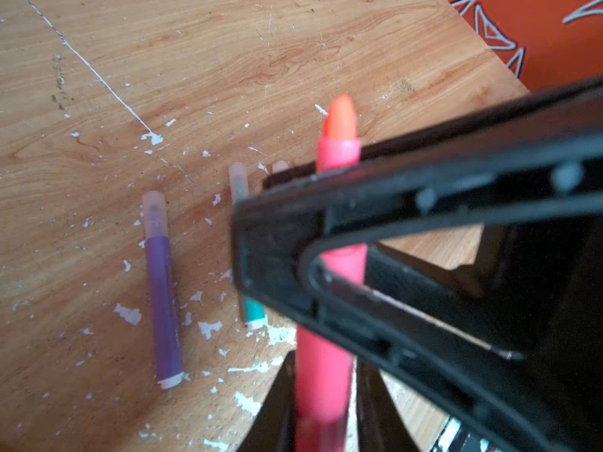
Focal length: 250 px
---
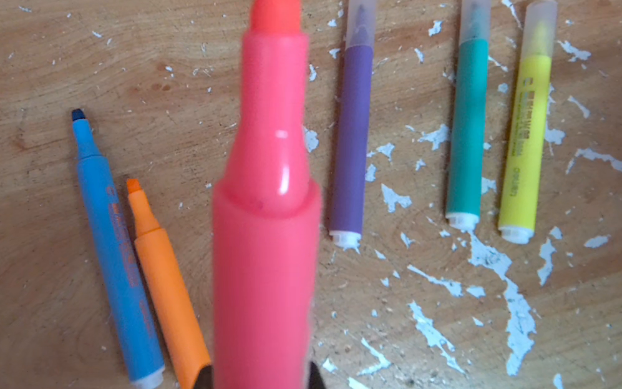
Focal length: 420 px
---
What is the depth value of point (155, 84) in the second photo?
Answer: Approx. 0.206 meters
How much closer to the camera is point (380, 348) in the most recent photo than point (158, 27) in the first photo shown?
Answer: 0.061 meters
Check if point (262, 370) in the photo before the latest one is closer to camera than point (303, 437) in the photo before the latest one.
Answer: No
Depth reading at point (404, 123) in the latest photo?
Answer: Approx. 0.238 meters
